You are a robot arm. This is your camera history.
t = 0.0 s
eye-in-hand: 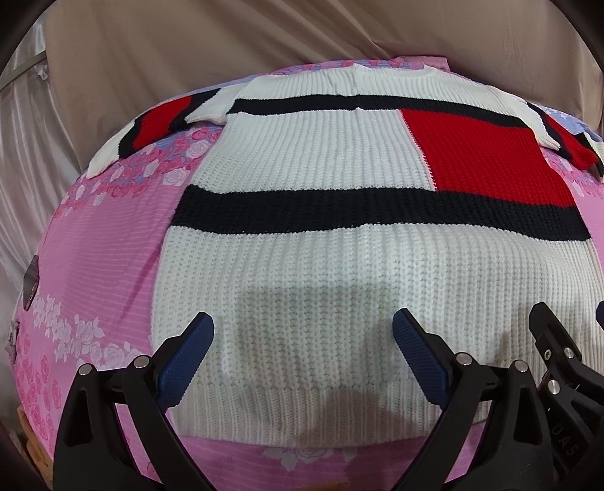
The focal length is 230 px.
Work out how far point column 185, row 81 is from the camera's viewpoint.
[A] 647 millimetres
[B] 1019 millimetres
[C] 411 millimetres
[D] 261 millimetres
C
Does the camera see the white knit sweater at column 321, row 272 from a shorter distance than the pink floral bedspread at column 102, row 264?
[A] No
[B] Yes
B
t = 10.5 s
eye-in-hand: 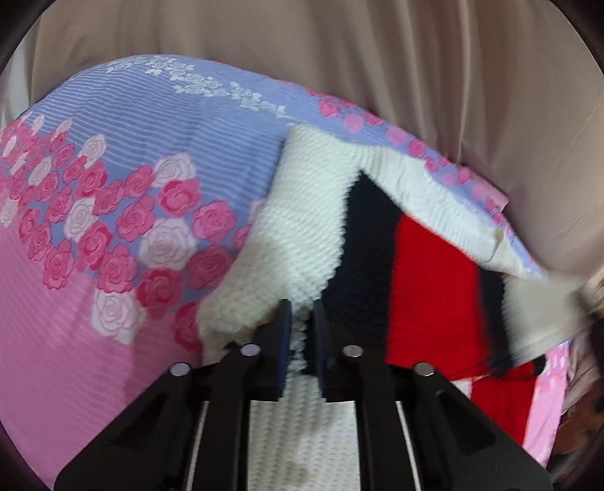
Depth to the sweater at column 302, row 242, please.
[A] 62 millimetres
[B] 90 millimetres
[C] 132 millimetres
C
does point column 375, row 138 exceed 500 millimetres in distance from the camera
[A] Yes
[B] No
B
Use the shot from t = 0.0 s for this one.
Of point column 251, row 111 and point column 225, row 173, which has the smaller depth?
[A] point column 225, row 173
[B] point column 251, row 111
A
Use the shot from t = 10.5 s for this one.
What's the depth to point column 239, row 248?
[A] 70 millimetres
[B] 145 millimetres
B
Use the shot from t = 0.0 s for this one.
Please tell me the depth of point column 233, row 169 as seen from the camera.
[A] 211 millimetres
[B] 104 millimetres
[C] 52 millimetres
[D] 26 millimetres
A
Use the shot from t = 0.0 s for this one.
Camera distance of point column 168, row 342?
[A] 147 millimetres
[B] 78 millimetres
B
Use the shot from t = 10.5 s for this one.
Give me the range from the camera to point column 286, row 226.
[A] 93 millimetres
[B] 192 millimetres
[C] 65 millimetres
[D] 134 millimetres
D
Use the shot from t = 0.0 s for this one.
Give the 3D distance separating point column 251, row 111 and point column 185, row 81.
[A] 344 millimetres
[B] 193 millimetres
A
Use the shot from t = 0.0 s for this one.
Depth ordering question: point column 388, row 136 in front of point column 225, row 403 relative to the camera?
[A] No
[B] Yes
A
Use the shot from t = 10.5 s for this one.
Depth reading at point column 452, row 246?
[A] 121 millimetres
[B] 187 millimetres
B
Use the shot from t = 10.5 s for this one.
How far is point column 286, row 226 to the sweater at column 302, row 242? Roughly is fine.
13 millimetres
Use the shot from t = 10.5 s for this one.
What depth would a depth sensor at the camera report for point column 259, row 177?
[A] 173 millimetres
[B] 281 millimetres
A
